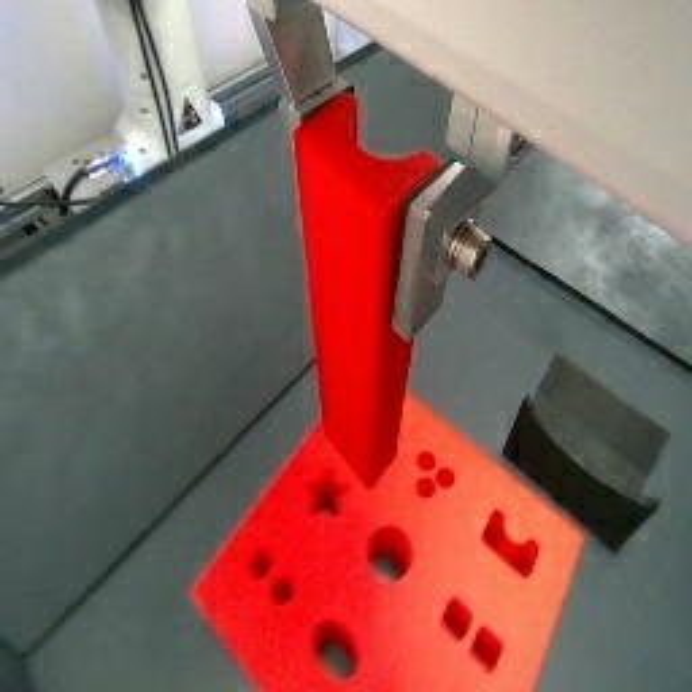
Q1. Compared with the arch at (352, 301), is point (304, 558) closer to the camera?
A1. No

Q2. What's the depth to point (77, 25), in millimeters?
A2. 711mm, roughly.

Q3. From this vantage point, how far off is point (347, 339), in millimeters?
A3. Close to 162mm.

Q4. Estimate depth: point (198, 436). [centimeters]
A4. 43.1cm from the camera.

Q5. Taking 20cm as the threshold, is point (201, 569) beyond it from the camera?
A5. Yes

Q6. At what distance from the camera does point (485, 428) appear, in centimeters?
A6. Roughly 46.3cm.

